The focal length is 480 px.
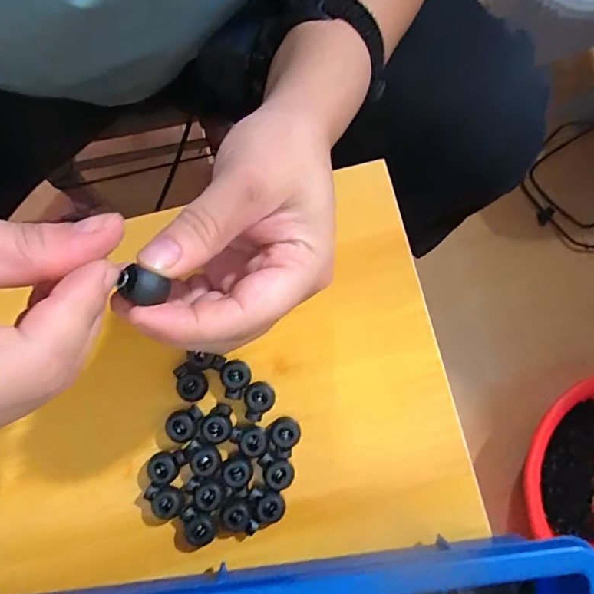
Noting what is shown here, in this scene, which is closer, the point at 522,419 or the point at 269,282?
the point at 269,282

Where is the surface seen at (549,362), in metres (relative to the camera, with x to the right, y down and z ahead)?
(0.456, 0.119, 0.860)

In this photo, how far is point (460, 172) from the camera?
42.1 centimetres

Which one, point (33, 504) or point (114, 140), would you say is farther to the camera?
point (114, 140)

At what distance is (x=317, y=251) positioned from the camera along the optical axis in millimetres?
186

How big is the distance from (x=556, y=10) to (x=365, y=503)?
0.609 metres

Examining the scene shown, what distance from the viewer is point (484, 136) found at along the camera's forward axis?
39.3 centimetres

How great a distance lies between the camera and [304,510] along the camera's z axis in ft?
0.879

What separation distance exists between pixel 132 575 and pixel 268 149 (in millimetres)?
244

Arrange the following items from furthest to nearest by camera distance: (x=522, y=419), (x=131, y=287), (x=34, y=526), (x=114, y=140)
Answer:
(x=522, y=419), (x=114, y=140), (x=34, y=526), (x=131, y=287)

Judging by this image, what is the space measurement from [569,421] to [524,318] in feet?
0.640

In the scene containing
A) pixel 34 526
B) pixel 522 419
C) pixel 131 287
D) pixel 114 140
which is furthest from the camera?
pixel 522 419

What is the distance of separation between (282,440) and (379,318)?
94 mm

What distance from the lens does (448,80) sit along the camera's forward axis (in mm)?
414

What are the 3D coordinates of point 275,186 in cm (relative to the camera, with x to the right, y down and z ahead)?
(-0.8, -4.2, 18.3)

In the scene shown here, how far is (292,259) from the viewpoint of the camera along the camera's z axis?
0.182 metres

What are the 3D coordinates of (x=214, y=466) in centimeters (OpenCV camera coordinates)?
(-4.6, 9.5, 26.6)

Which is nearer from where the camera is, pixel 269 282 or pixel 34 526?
pixel 269 282

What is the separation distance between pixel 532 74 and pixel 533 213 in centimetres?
56.6

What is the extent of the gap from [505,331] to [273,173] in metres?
0.824

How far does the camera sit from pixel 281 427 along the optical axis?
269 mm

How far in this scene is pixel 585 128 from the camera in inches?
35.64

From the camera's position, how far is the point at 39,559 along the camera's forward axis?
0.264m
